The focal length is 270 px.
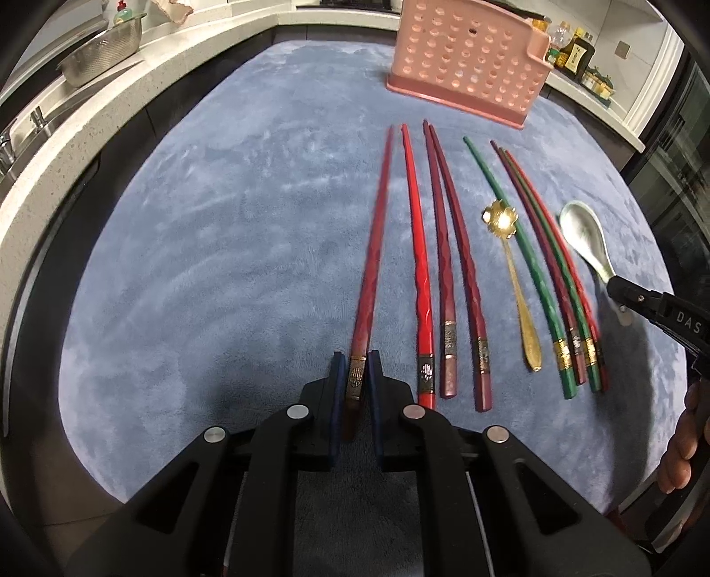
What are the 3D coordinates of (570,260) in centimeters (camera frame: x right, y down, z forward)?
(17.4, -2.2, 17.0)

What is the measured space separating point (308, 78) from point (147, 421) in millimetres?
374

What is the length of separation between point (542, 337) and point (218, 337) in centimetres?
19.1

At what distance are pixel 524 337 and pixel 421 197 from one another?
11.6 centimetres

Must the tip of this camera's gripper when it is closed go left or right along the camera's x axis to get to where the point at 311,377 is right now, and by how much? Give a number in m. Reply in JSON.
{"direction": "left", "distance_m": 0.021}

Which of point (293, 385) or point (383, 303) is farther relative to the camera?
point (383, 303)

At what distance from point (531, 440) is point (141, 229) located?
29.2 centimetres

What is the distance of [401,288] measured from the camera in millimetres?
149

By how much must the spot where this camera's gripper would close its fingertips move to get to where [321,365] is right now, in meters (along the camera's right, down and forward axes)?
(-0.016, 0.003, -0.003)

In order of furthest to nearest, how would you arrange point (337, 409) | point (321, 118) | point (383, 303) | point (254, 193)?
point (321, 118) → point (254, 193) → point (383, 303) → point (337, 409)

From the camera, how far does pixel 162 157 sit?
0.186 m

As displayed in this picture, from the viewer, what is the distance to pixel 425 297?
144mm

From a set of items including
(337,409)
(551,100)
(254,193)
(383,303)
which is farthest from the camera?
(551,100)

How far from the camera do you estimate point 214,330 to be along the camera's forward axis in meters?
0.129

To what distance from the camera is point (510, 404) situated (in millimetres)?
125

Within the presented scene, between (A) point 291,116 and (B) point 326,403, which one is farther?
(A) point 291,116

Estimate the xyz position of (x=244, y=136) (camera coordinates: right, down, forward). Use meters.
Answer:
(-0.097, -0.132, 0.199)

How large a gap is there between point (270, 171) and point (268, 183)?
0.042 feet

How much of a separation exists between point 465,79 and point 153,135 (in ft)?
1.299

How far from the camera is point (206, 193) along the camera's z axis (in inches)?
6.59

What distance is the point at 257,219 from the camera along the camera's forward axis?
6.27 inches

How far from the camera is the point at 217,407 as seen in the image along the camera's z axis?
0.370 feet

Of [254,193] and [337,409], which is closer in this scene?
[337,409]

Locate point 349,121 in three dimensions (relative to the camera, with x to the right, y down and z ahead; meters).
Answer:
(-0.006, -0.152, 0.217)

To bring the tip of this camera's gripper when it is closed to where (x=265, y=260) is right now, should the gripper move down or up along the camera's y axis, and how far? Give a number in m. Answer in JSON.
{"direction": "up", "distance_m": 0.050}

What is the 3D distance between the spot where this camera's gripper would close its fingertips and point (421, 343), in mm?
34

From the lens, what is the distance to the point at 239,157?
0.610 ft
